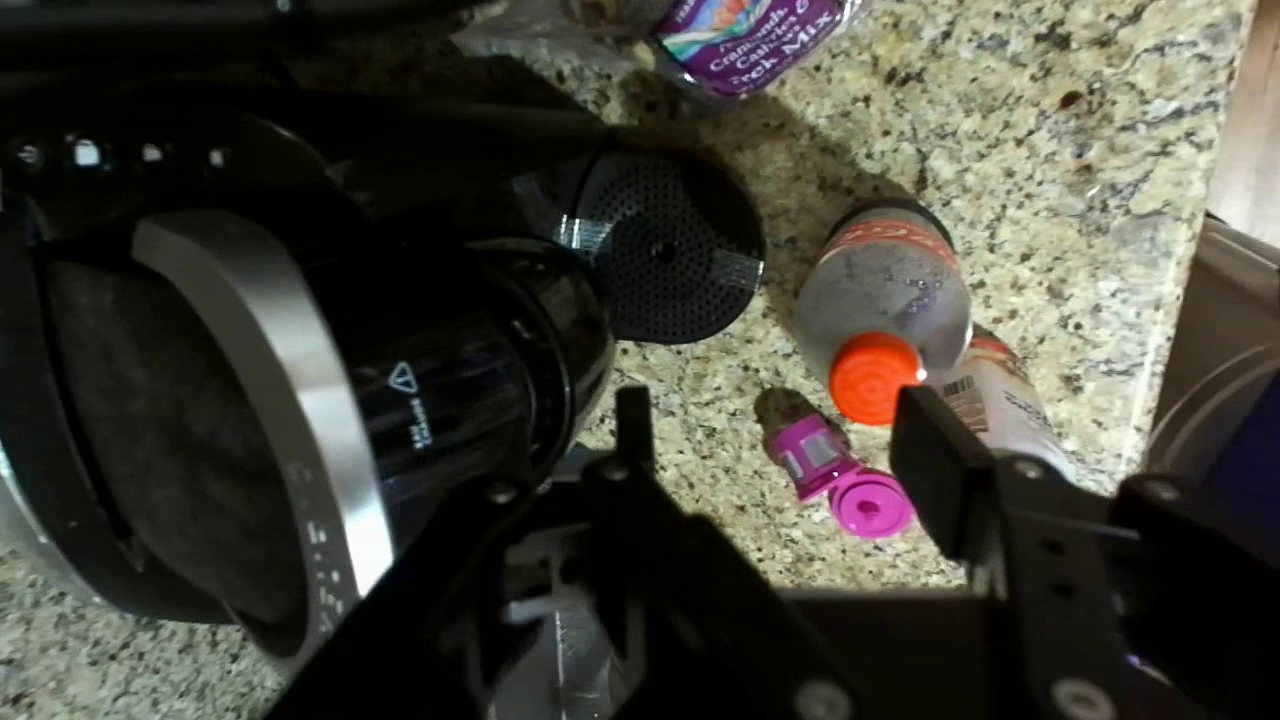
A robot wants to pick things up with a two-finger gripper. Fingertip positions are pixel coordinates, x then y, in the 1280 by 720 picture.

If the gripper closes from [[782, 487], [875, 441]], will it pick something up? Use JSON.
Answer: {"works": true}

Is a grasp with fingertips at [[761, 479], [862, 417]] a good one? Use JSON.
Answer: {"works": true}

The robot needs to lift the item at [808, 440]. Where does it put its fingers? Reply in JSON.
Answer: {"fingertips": [[760, 431], [874, 463]]}

